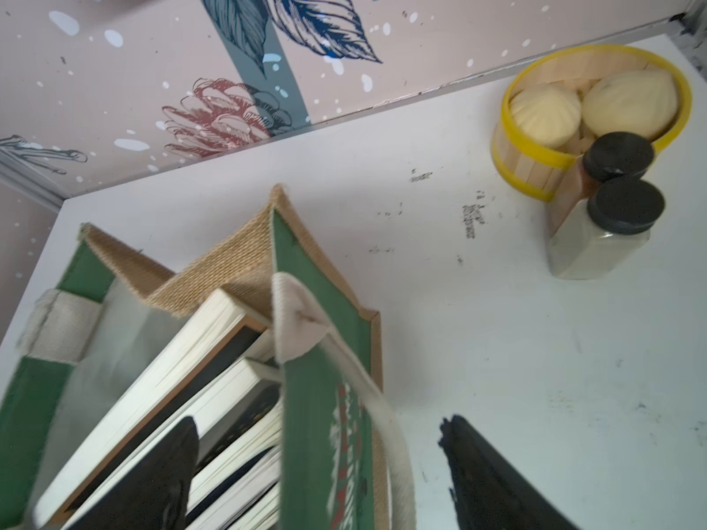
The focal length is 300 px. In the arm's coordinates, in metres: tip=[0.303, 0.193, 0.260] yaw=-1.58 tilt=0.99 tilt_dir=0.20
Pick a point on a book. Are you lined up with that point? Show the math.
Book: pixel (226, 326)
Where the gripper would land, going straight down: (395, 433)
Offset right in the picture ≈ -0.070 m
Offset up in the picture ≈ 0.049 m
Picture right, in the arm's axes = (cos(yaw), sin(yaw)) = (cos(-1.58), sin(-1.58)) = (-0.009, -1.000)
Picture up, in the arm's axes = (-sin(yaw), cos(yaw)) = (1.000, -0.009)
Move = offset right × picture right + offset up × picture up = -0.070 × (-0.009, -1.000) + 0.049 × (1.000, -0.009) = (0.050, 0.070) m
Goal = tip + move = (0.303, 0.193) + (0.050, 0.070) = (0.353, 0.263) m
Length of the move = √(0.050² + 0.070²) = 0.086 m
Lined up (within 0.02 m)? 0.086 ≥ 0.02, so no
